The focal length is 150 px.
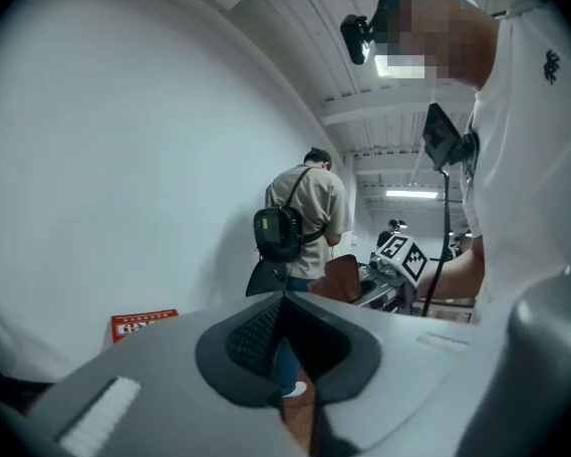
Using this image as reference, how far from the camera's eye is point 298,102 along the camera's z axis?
1392 millimetres

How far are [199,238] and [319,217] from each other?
2.169ft

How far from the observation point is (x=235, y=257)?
3.280 feet

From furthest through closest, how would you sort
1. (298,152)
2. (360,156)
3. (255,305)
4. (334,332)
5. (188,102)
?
(360,156) → (298,152) → (188,102) → (255,305) → (334,332)

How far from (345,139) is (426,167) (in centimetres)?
166.6

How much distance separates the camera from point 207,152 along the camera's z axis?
0.785m

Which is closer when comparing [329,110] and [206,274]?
[206,274]

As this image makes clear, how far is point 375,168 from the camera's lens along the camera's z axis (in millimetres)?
2742

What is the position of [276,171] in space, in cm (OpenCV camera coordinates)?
(-8.2, -50.5, 128.2)

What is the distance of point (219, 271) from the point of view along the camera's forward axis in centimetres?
90.3

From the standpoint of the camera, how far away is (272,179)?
125.0 cm

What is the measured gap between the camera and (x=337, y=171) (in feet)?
8.755

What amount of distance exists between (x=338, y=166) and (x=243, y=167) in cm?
221.1

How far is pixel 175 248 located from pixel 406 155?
374.0 centimetres

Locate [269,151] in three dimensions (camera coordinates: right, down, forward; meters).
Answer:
(-0.140, -0.657, 1.196)

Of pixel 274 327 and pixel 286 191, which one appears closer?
pixel 274 327

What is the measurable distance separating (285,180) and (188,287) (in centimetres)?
77.8

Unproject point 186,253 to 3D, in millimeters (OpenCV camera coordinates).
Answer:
(-533, 138, 733)

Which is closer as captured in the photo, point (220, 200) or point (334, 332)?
point (334, 332)

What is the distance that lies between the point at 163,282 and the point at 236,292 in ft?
1.642

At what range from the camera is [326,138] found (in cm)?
197.0

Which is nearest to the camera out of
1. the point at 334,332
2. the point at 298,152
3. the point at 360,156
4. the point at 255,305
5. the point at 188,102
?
the point at 334,332

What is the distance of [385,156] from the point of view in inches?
101.75
